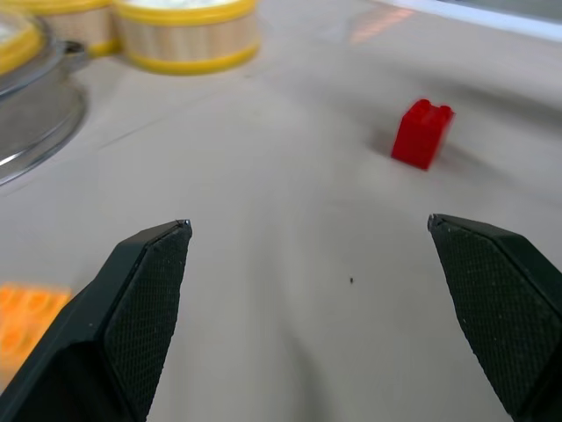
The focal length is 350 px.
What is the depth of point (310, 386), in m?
0.158
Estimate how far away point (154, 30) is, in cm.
35.1
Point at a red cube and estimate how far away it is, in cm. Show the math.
Pixel: (421, 132)
Opposite edges: (408, 163), (432, 104)
Apparent size = sqrt((432 - 408)^2 + (163 - 104)^2) = 64 px
Real size ≈ 4.8 cm
Distance from the camera = focal length * real size / apparent size = 350 * 4.8 / 64 = 26.2 cm
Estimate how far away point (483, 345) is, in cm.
7.6
